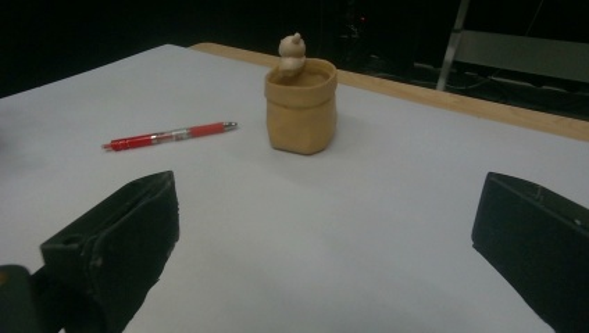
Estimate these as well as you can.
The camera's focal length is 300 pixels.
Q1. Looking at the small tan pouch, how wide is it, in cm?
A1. About 6.8 centimeters.

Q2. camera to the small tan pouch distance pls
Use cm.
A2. Roughly 28.4 centimeters.

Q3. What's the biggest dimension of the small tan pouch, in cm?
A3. Probably 11.9 centimeters.

